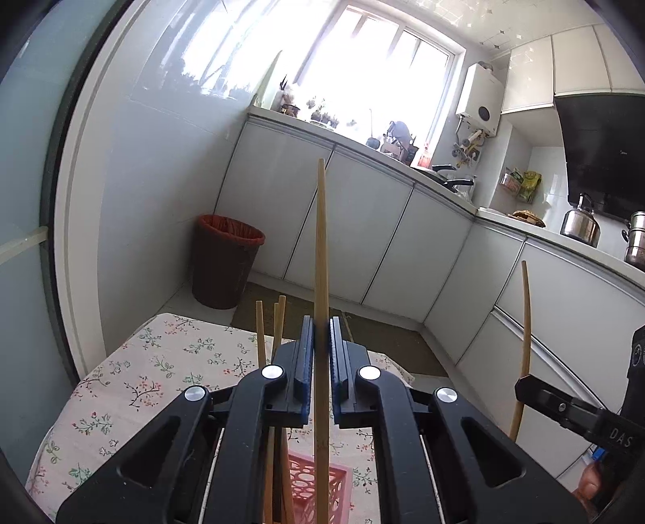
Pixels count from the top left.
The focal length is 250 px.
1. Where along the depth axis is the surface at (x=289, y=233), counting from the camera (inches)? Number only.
42
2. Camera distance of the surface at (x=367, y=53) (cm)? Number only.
135
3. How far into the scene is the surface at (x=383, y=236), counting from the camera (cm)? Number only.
111
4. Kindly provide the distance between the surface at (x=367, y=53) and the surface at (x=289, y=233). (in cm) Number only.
156
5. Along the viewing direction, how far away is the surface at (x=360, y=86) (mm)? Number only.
1430
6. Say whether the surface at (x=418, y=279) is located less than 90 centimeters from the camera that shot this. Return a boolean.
false
